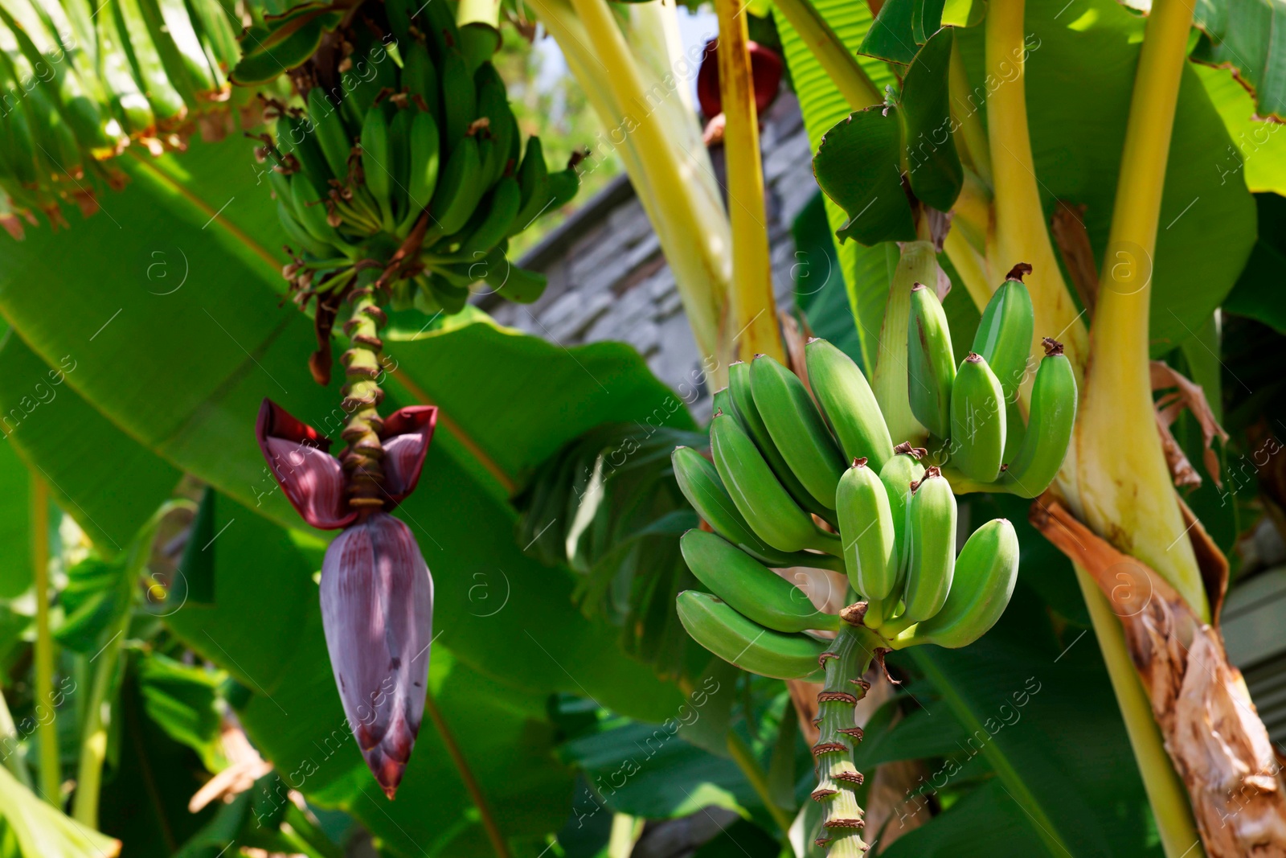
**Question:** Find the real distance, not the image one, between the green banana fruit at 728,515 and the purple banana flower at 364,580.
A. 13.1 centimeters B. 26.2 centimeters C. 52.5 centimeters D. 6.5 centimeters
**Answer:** B.

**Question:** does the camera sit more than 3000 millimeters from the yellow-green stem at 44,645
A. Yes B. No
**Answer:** B.

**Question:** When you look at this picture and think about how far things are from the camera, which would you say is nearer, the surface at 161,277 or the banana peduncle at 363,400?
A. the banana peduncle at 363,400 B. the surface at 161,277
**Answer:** A.

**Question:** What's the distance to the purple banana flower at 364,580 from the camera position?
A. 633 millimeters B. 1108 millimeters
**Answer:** B.

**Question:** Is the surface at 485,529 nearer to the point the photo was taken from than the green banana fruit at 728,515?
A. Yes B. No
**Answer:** B.

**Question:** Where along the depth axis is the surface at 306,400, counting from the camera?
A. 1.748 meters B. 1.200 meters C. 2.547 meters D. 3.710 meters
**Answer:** A.

